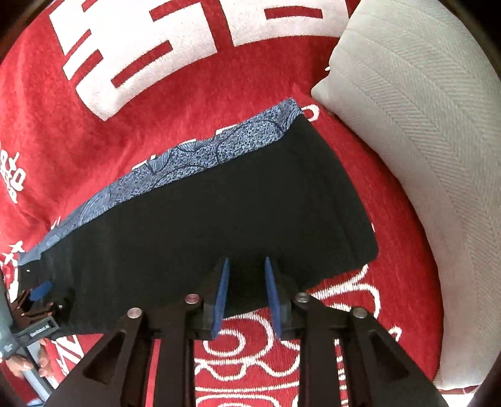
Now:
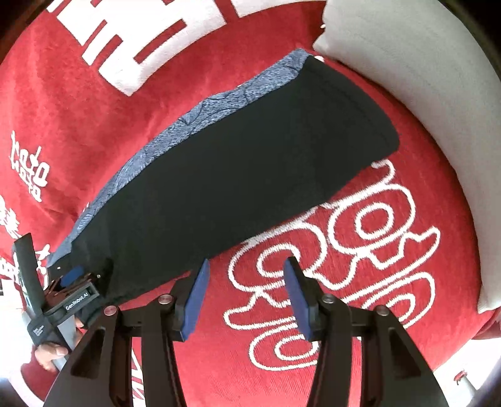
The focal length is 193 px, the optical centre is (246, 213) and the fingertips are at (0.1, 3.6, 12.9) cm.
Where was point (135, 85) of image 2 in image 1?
[110, 111]
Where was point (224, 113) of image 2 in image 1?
[191, 170]
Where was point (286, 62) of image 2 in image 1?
[273, 115]
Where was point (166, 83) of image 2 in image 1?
[144, 112]
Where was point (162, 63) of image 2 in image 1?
[140, 90]
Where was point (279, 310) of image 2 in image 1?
[221, 382]
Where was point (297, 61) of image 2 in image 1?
[285, 119]
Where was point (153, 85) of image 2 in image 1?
[130, 112]
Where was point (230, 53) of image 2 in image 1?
[217, 86]
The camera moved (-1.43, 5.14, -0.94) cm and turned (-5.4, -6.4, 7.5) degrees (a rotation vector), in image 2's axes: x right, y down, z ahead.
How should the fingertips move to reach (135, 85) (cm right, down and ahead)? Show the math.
In image 1: (110, 111)
Lens distortion: too large to triangulate
Estimated depth ≈ 18.9 cm
Right of the camera ≈ -15.3 cm
Down from the camera ≈ -17.5 cm
From the fingertips = (right, down, depth) − fingertips = (-15.3, -17.5, 18.9) − (0.1, 3.6, 12.9) = (-15.4, -21.1, 6.0) cm
Between the fingers? no
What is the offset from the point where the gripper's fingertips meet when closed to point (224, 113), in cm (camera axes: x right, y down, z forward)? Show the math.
In image 1: (191, 170)
Lens distortion: too large to triangulate
Estimated depth ≈ 17.3 cm
Right of the camera ≈ -2.1 cm
Down from the camera ≈ -10.0 cm
From the fingertips = (right, down, depth) − fingertips = (-2.1, -10.0, 17.3) − (0.1, 3.6, 12.9) = (-2.2, -13.6, 4.4) cm
Between the fingers? no
